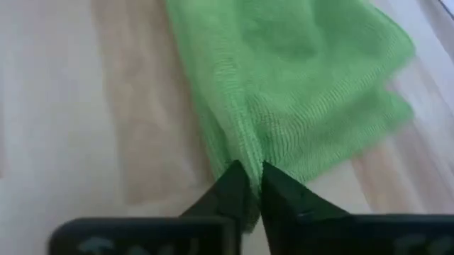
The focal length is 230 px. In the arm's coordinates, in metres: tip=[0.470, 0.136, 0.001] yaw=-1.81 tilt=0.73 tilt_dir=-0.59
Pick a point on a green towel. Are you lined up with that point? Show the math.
Green towel: pixel (292, 61)
Spot straight below the gripper: (238, 172)
Gap right in the image: about 0.037 m
Gap up in the image: about 0.073 m
Image right, in the arm's axes = (cos(yaw), sin(yaw)) = (cos(-1.81), sin(-1.81)) = (-0.237, -0.972)
Image up, in the arm's axes = (-sin(yaw), cos(yaw)) = (0.972, -0.237)
Move = gap right * image right + gap up * image up = 0.037 * (-0.237, -0.972) + 0.073 * (0.972, -0.237) = (0.062, -0.053) m
New position = tip + move = (0.470, 0.136) + (0.062, -0.053) = (0.532, 0.083) m
Distance to move = sqrt(0.062^2 + (-0.053)^2) = 0.082 m
Lined up (within 0.02 m)? 0.082 >= 0.02, so no
